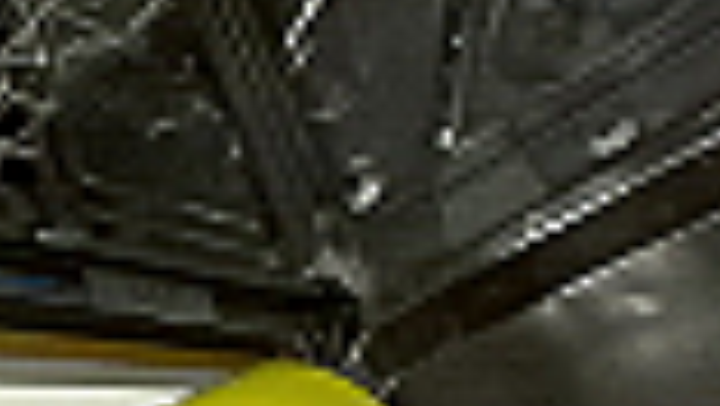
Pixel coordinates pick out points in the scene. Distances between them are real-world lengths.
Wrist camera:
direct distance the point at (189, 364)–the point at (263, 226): 0.203 m.
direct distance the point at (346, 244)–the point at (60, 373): 0.370 m.
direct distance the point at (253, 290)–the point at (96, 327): 0.179 m.
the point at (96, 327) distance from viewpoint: 0.564 m.
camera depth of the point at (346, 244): 0.833 m.
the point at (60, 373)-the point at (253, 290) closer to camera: The point at (60, 373).
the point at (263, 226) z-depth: 0.805 m.
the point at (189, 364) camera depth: 0.635 m.
